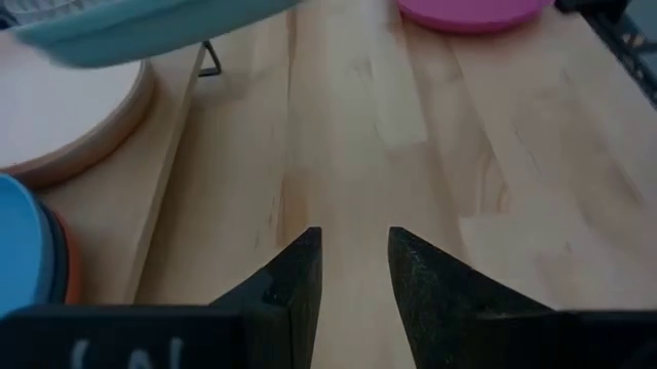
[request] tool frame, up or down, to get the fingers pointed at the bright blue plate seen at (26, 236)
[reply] down
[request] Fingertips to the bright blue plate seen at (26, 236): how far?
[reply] about 0.217 m
